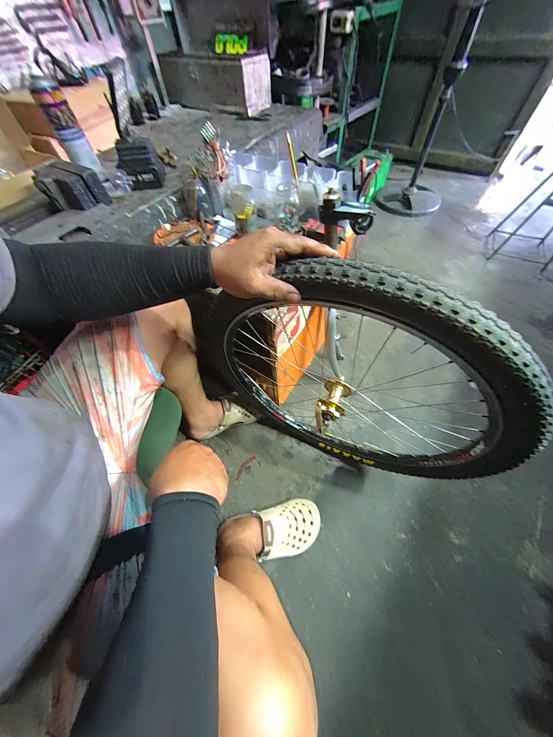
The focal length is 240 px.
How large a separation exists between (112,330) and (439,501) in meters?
0.96

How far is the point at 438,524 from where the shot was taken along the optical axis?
0.69 metres

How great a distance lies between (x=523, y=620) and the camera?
56.8 cm

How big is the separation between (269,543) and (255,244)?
663mm

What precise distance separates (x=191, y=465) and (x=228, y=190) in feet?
2.38

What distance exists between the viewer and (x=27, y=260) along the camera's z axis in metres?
0.29

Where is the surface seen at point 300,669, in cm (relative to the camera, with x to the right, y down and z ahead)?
(2.6, 31.9, 25.4)

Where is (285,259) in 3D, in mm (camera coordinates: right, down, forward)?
(12, -143, 314)

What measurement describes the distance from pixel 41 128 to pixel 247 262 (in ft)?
3.17

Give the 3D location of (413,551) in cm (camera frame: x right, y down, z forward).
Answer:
(38.0, 50.7, 66.4)

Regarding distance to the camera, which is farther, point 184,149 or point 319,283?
point 184,149

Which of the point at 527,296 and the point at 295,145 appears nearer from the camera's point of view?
the point at 295,145

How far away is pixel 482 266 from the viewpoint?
4.114ft

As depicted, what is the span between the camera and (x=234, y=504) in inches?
28.76

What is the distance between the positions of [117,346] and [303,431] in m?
0.57

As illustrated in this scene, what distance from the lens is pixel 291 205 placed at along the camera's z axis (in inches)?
24.42

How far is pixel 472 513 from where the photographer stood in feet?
2.34

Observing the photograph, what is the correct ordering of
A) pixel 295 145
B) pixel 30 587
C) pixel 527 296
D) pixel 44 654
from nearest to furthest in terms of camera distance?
1. pixel 30 587
2. pixel 44 654
3. pixel 295 145
4. pixel 527 296

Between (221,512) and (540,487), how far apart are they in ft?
3.20

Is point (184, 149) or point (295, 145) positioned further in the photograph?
point (295, 145)

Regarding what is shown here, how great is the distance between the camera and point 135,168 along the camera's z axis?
2.106ft

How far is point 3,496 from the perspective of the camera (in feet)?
0.68

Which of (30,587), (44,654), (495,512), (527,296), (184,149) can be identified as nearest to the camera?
(30,587)
